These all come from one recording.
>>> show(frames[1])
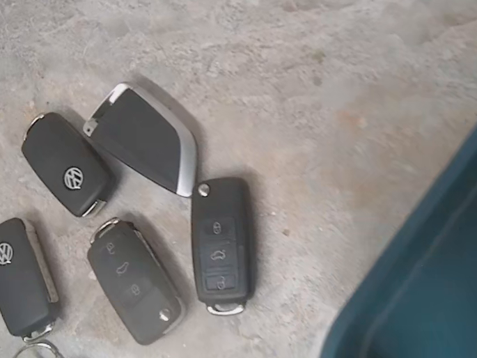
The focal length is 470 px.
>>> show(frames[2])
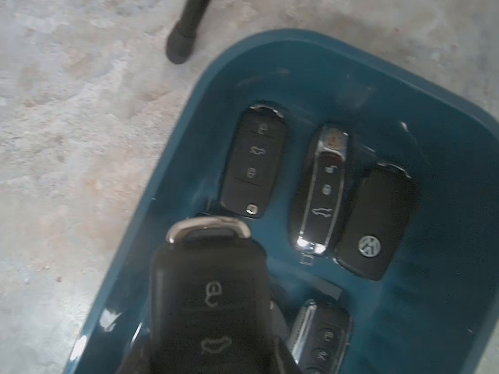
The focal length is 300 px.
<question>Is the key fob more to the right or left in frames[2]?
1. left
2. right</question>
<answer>2. right</answer>
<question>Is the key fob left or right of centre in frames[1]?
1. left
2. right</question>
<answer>1. left</answer>
